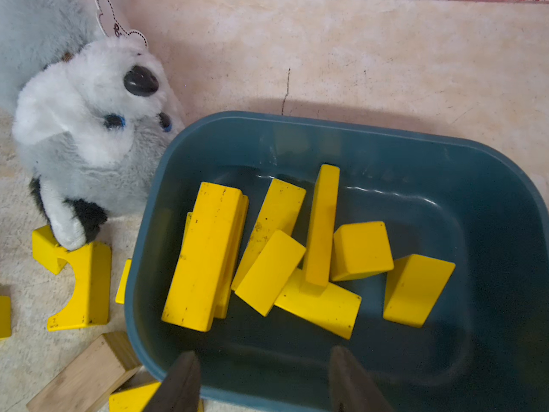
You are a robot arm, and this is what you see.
Operator: Are my finger tips less than 10 cm off from the teal bin at [513, 207]?
Robot: no
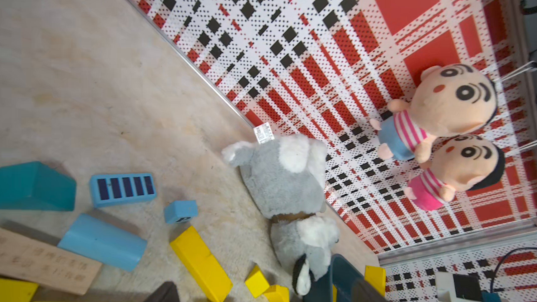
Operator: Are my finger tips less than 7.6 cm off from the pale bare-wood plank?
Robot: no
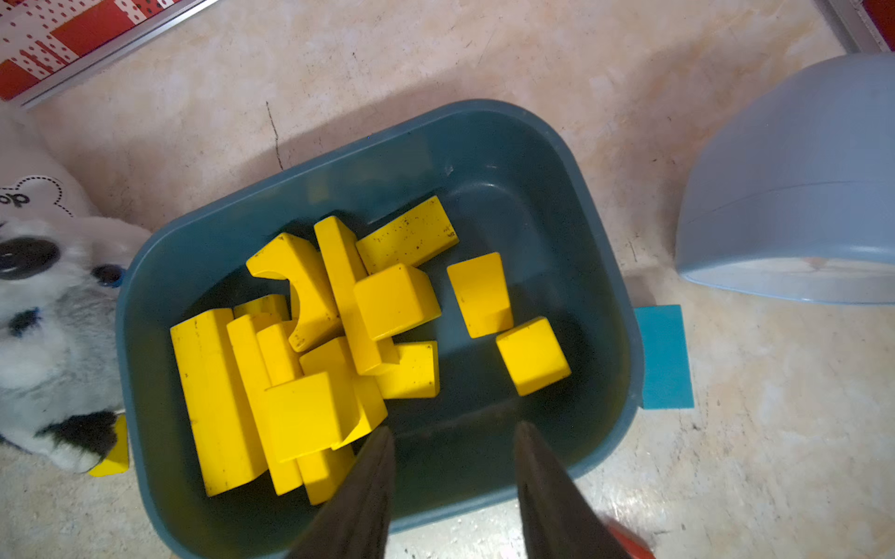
Operator: Are my finger tips less than 26 cm off from the dome?
Robot: yes
